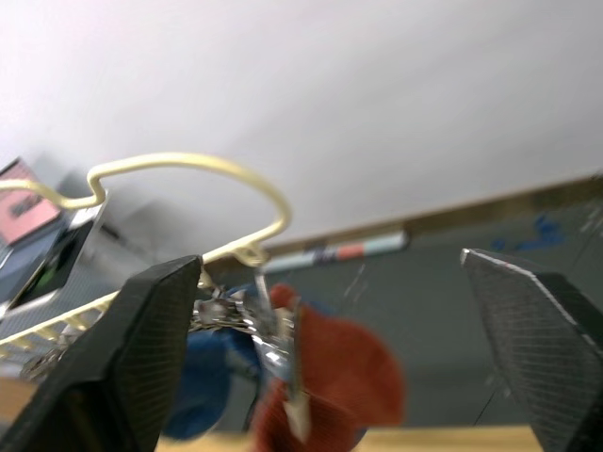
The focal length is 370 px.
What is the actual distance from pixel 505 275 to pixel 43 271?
1.217 metres

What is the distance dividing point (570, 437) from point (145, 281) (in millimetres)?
87

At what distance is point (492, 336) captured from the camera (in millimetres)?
92

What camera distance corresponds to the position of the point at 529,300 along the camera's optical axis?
7.4 cm

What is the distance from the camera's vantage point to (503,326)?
85mm

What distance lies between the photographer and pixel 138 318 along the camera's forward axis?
6.7 centimetres

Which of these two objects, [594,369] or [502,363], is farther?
[502,363]

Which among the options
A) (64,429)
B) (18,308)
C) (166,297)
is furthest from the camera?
(18,308)

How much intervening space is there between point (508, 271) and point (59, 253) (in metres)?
1.184

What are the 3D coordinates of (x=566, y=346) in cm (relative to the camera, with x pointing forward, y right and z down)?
(6.4, 4.7, 2.2)

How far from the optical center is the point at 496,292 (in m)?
0.088

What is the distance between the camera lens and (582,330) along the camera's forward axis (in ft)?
0.203

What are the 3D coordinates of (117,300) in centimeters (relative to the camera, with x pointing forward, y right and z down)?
(7.1, -3.6, 1.5)

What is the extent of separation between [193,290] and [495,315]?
77mm

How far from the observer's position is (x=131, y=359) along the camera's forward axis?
0.207ft

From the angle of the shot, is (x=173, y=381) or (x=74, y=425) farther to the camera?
(x=173, y=381)

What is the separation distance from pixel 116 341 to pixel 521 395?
0.271 feet

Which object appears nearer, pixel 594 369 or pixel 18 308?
pixel 594 369

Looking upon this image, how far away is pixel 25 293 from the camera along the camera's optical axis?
997 mm

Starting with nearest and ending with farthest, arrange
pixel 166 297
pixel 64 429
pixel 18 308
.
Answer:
pixel 64 429 → pixel 166 297 → pixel 18 308

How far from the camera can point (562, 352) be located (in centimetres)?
6.6

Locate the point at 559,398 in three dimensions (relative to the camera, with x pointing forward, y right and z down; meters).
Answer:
(0.067, 0.047, 0.032)

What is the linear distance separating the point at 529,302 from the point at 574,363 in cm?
1.4
